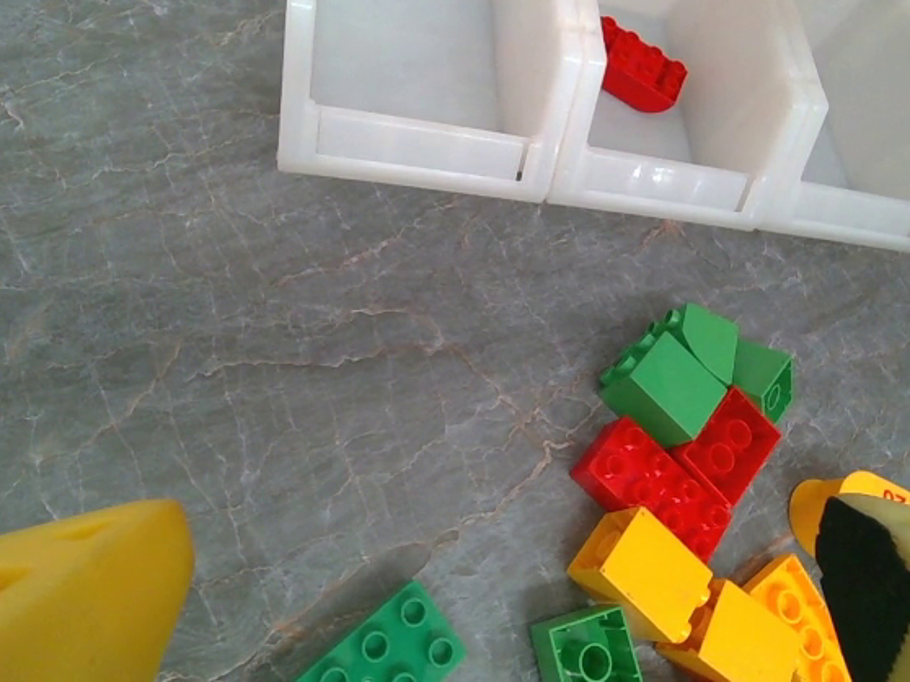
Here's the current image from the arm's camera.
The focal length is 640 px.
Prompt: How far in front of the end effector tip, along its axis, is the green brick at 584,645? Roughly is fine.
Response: 0.09 m.

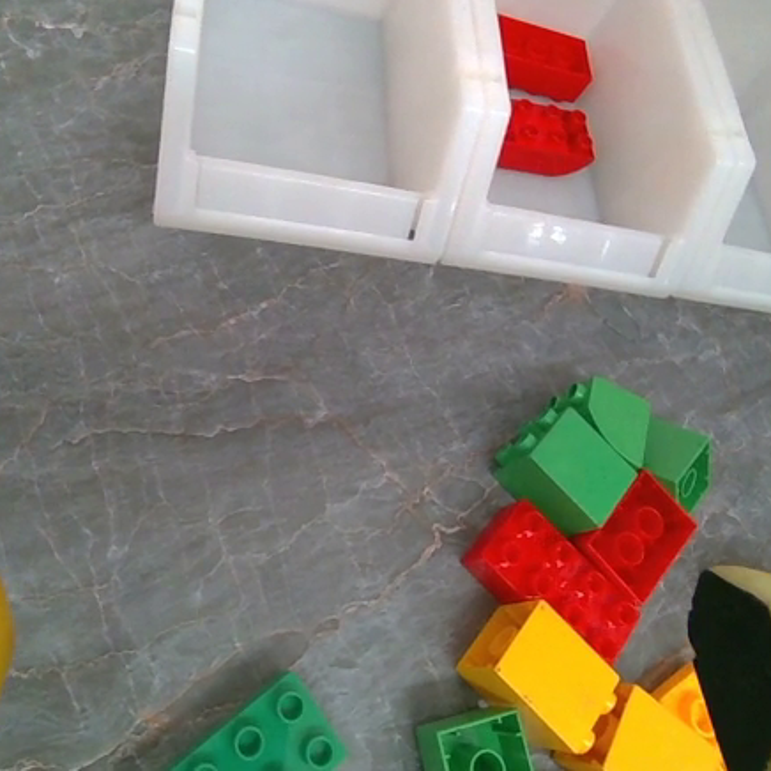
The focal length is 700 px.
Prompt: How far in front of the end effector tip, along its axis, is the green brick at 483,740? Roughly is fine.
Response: 0.09 m.

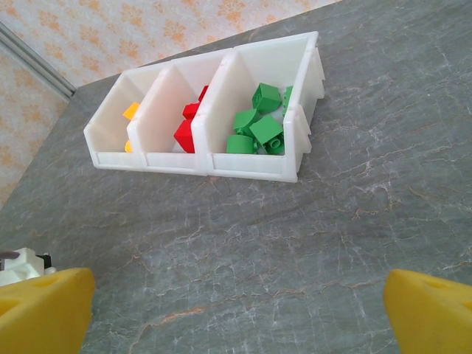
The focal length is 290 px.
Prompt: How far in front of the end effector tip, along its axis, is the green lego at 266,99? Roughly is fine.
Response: 0.33 m.

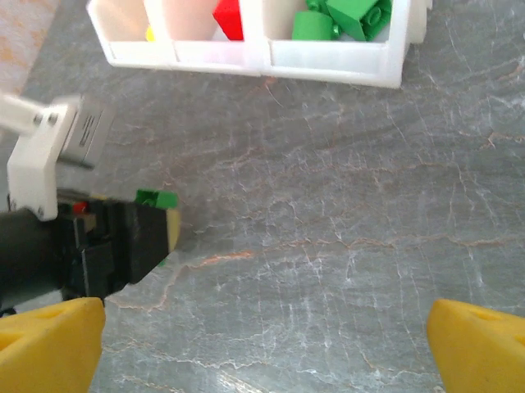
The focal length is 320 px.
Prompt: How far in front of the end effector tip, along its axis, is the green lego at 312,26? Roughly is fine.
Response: 0.23 m.

